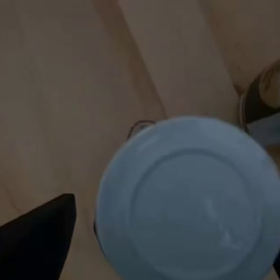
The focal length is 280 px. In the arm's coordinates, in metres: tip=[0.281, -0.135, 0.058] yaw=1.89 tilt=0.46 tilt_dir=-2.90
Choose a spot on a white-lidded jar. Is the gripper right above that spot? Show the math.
White-lidded jar: pixel (191, 213)
Going straight down, the gripper lands at: (169, 208)
Gap right in the image ≈ -0.001 m
Gap up in the image ≈ 0.003 m
Image right, in the arm's axes = (cos(yaw), sin(yaw)) = (cos(1.89), sin(1.89)) = (-0.314, 0.949)
Image up, in the arm's axes = (-sin(yaw), cos(yaw)) = (-0.949, -0.314)
Move = gap right * image right + gap up * image up = -0.001 * (-0.314, 0.949) + 0.003 * (-0.949, -0.314) = (-0.003, -0.002) m
New position = tip + move = (0.281, -0.135) + (-0.003, -0.002) = (0.278, -0.137) m
Length of the move = sqrt((-0.003)^2 + (-0.002)^2) = 0.004 m
Lined up (within 0.02 m)? 0.004 < 0.02, so yes
